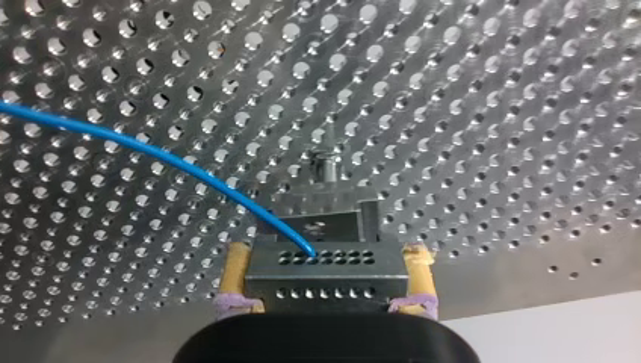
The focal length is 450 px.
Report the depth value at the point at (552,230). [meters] I'd say 0.298 m.
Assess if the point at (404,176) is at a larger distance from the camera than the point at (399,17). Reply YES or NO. YES
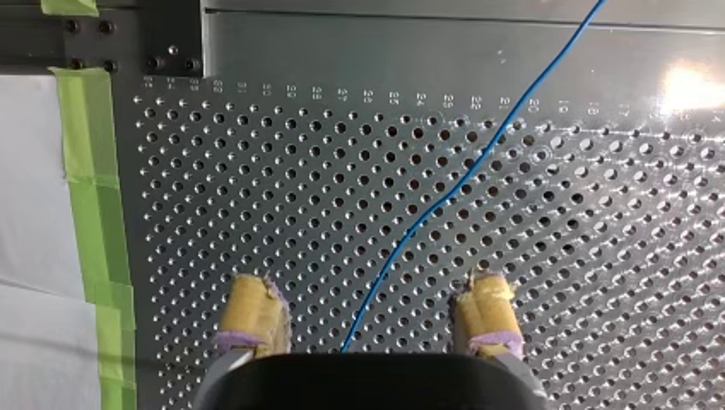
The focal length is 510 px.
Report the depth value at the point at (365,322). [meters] I'd say 0.445 m.
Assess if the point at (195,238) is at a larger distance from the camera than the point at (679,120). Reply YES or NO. YES
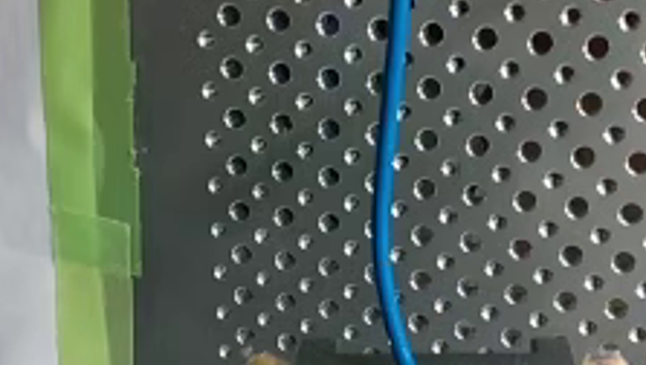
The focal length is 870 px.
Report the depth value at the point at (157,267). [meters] I'd say 0.394 m.
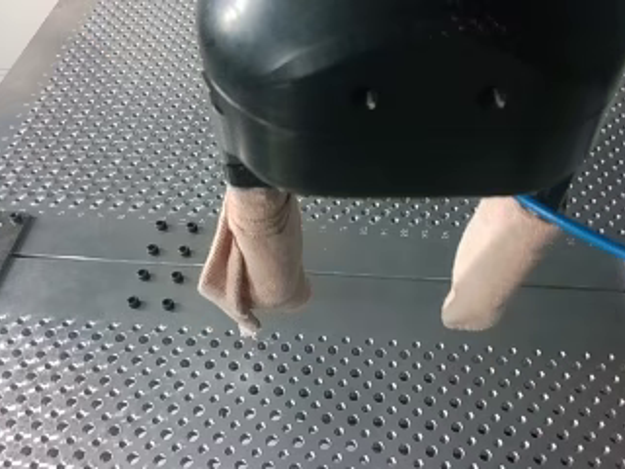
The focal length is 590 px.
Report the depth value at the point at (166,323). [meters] I'd say 0.518 m.
